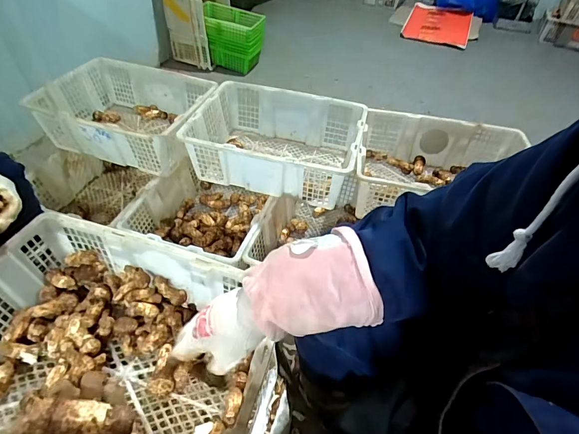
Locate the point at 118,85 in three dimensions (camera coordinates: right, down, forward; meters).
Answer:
(-0.640, -0.492, 1.294)

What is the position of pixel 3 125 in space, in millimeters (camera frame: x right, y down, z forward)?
(-1051, -335, 1271)

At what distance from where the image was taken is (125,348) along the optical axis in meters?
0.622

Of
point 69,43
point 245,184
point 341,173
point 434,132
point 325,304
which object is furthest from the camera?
point 69,43

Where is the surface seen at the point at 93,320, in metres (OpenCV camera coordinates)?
(-0.343, 0.181, 0.603)

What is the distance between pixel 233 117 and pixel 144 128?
1.031ft

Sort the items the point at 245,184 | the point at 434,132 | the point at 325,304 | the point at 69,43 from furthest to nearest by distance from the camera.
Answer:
1. the point at 69,43
2. the point at 434,132
3. the point at 245,184
4. the point at 325,304

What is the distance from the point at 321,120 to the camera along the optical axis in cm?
114.1

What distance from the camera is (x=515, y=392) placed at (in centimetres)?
18.2

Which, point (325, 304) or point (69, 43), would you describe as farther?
point (69, 43)

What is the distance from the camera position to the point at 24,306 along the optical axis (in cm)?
61.7

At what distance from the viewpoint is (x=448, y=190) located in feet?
1.168

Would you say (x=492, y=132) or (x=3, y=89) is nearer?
(x=492, y=132)

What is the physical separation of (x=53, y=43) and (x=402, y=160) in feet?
4.521

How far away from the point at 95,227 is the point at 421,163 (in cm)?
94.2

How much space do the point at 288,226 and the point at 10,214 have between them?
29.34 inches

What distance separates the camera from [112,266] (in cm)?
67.8

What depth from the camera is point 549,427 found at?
0.153m

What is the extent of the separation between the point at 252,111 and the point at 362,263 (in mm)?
969

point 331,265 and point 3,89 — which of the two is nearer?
point 331,265

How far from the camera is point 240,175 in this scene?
974 millimetres

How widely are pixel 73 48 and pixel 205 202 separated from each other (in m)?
0.875

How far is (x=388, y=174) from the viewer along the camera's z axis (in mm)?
1120
